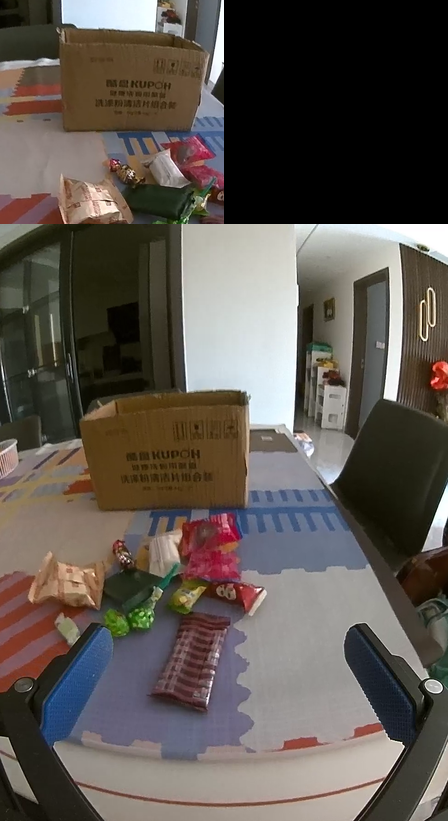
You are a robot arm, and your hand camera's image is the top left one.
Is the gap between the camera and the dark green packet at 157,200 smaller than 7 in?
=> No
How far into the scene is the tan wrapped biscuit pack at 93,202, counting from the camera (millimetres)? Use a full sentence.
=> Relative to the camera, the tan wrapped biscuit pack at 93,202 sits at a depth of 233 mm.
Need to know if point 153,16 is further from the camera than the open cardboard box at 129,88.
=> Yes
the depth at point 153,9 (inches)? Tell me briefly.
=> Looking through the camera, point 153,9 is about 59.2 in away.
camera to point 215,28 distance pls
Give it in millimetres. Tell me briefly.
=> The camera sees point 215,28 at a depth of 2649 mm.
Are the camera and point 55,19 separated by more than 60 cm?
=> Yes
